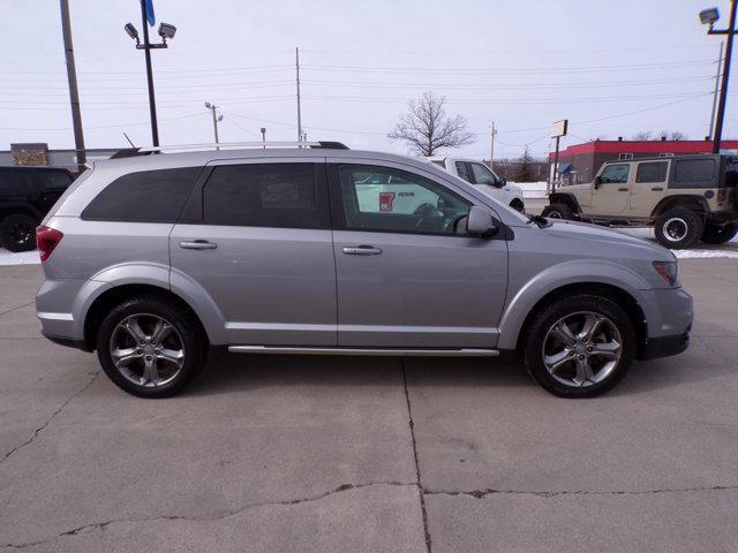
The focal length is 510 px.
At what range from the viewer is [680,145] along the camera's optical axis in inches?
1905

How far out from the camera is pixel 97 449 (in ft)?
10.2

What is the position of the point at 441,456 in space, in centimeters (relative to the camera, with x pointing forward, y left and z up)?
(301, -43, -107)

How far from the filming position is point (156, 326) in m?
3.75

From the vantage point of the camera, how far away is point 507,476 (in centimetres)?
281

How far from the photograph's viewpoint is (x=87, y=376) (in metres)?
4.29

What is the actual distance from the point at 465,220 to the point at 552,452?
1604 millimetres

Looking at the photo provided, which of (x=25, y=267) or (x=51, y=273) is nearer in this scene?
(x=51, y=273)

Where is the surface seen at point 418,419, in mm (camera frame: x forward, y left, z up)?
(3457, -333, -977)

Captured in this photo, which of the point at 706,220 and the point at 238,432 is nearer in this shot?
the point at 238,432

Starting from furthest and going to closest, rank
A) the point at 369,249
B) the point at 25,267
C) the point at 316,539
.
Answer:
the point at 25,267 → the point at 369,249 → the point at 316,539

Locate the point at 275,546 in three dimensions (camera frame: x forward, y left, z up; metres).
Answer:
(2.30, 0.43, -1.23)

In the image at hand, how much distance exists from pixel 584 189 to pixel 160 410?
37.0 ft

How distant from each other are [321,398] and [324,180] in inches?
63.7

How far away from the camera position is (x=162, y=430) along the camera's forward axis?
335 cm

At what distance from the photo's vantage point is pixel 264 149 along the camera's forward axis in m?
3.86

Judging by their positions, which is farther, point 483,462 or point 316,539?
point 483,462

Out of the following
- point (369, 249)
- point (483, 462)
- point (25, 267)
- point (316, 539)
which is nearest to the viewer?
point (316, 539)

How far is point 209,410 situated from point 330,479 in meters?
1.26

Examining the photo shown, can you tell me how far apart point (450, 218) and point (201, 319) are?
6.40ft

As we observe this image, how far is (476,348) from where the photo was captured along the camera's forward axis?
3.72 meters

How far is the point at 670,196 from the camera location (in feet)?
35.0

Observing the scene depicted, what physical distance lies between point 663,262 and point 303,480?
2925 millimetres
